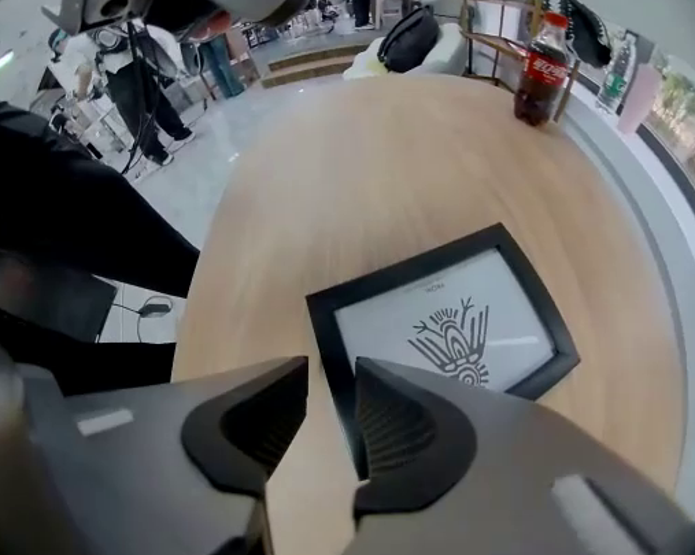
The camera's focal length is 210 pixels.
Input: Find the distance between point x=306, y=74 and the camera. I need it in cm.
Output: It's about 162.3 cm away.
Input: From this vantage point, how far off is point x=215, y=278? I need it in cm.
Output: 17.3 cm from the camera.
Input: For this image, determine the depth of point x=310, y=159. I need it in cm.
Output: Approximately 22.2 cm.
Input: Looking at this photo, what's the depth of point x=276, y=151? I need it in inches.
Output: Roughly 9.5 in from the viewpoint.
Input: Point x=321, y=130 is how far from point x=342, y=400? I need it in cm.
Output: About 30.8 cm.
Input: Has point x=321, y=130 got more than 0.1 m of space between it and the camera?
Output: Yes
